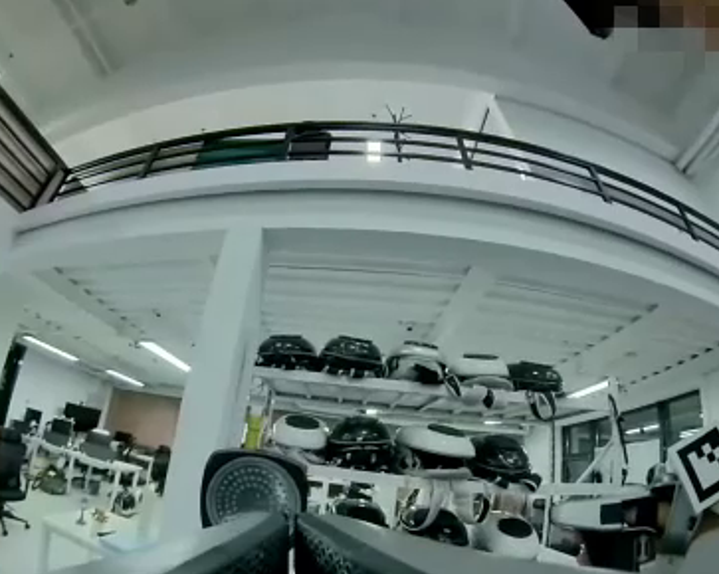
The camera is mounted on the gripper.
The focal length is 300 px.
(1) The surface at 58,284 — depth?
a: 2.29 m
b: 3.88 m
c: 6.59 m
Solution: a
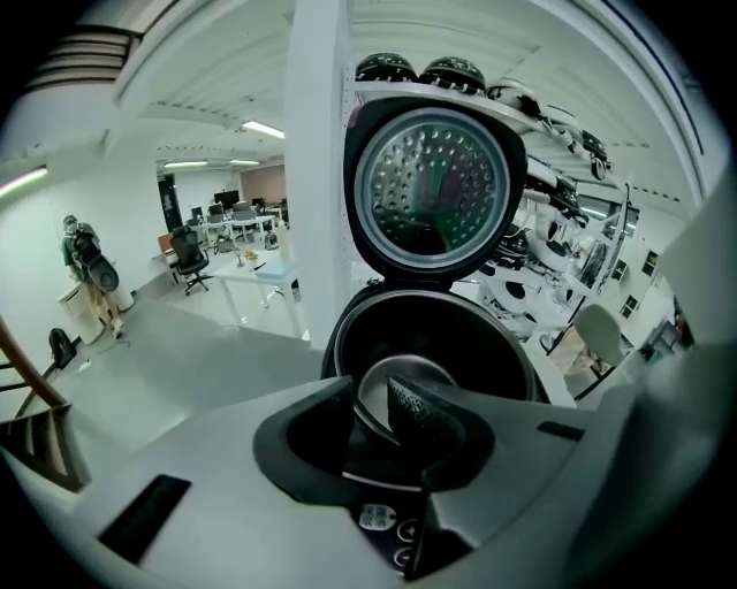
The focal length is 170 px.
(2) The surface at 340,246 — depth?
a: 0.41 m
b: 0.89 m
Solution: b
